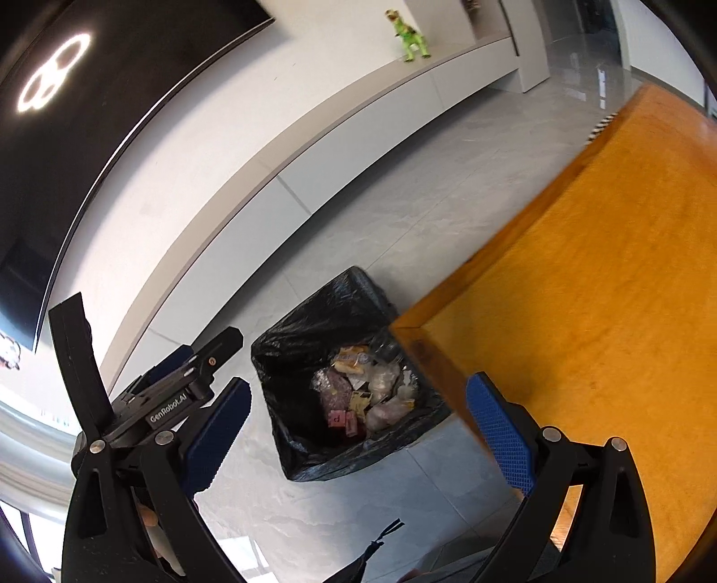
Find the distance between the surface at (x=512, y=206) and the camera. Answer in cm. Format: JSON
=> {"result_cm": 69.9}
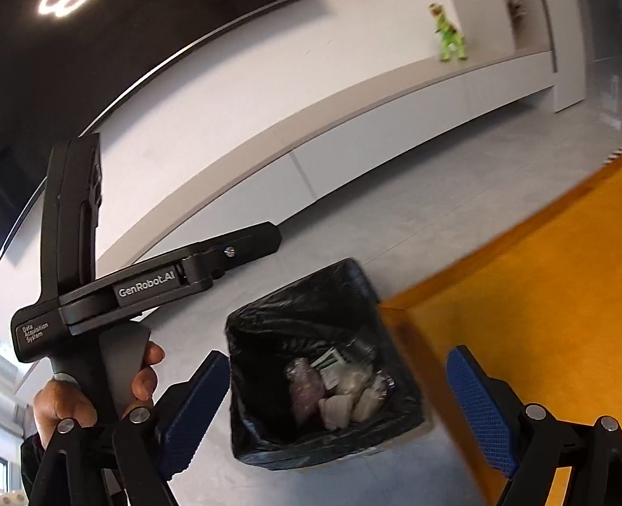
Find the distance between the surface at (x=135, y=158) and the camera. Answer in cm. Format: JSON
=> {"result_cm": 87.7}
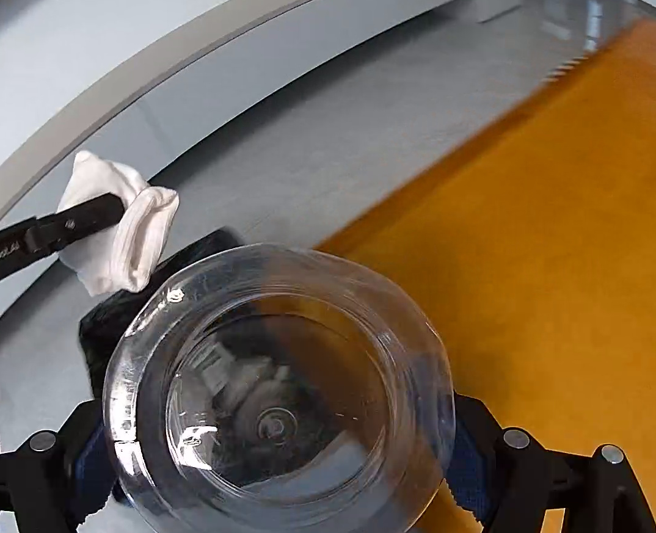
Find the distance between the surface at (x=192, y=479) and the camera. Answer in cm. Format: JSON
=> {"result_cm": 8.2}
